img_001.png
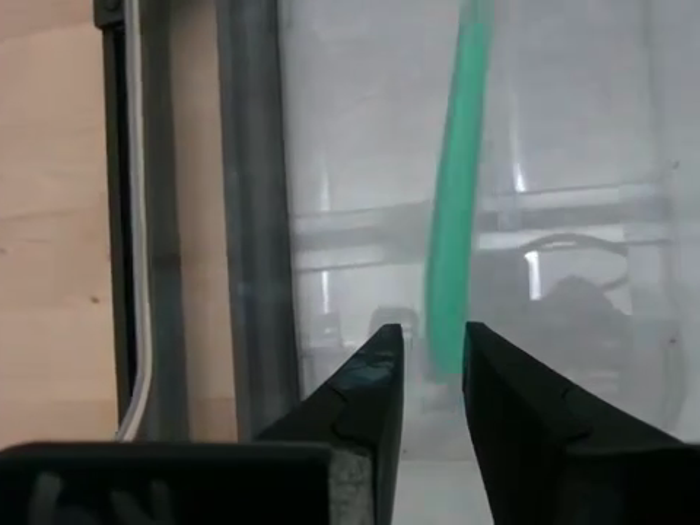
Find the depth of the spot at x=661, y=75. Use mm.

Roughly 172 mm from the viewpoint.

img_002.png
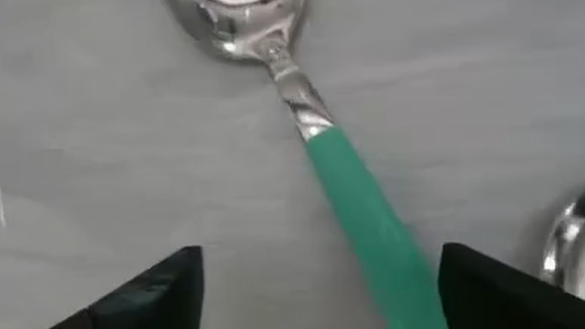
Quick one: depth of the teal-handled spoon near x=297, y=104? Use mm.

Approximately 131 mm.

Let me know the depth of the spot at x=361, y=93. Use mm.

129 mm from the camera.

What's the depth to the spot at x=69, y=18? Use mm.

The spot at x=69, y=18 sits about 143 mm away.

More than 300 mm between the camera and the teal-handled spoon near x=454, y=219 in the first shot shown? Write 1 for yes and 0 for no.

0

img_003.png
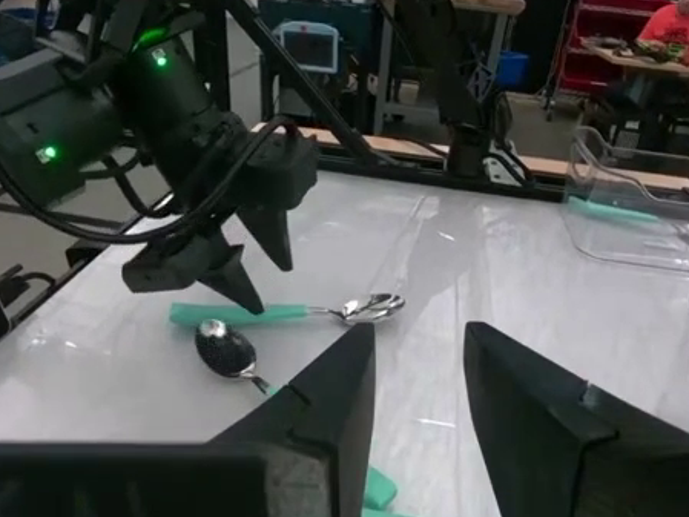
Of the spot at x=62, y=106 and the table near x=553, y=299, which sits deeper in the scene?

That's the table near x=553, y=299.

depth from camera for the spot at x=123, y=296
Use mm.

Somewhere near 438 mm.

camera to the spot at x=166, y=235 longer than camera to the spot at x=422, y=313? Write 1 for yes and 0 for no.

0

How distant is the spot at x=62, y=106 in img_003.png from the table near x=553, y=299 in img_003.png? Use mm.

It's about 428 mm.

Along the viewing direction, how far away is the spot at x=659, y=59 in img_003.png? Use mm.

The spot at x=659, y=59 in img_003.png sits about 2635 mm away.

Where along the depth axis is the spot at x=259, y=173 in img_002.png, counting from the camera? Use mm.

That's 131 mm.

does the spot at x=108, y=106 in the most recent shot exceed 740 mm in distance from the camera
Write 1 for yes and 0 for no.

0

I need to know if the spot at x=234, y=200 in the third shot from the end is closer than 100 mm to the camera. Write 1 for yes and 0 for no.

0

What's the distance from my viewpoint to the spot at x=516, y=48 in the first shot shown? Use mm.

Roughly 185 mm from the viewpoint.

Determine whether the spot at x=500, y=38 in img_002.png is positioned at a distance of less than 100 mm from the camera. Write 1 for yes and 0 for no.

0

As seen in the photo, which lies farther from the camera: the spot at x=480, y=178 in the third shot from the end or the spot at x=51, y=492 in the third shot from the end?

The spot at x=480, y=178 in the third shot from the end lies farther out.

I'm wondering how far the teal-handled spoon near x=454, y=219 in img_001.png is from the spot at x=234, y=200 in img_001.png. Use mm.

Estimated: 92 mm.

